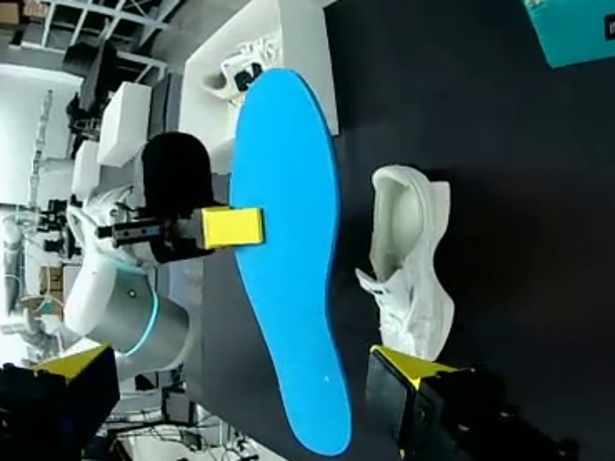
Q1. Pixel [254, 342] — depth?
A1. 76.8 cm

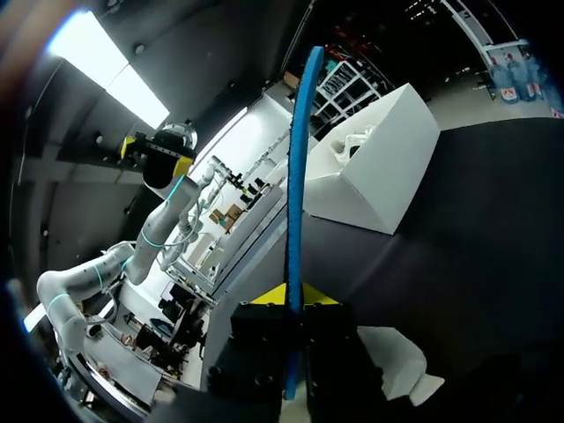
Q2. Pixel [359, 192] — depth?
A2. 23.9 cm

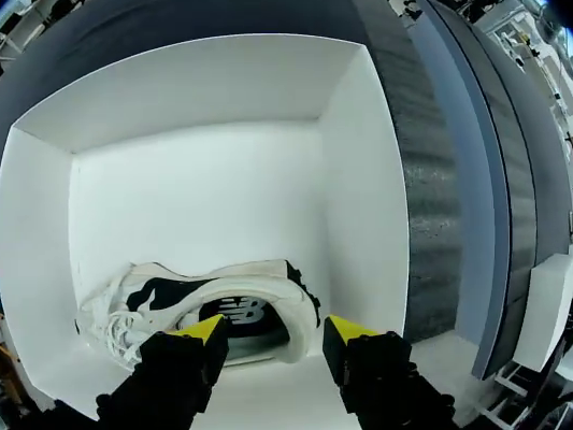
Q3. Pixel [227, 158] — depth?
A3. 25.4 cm

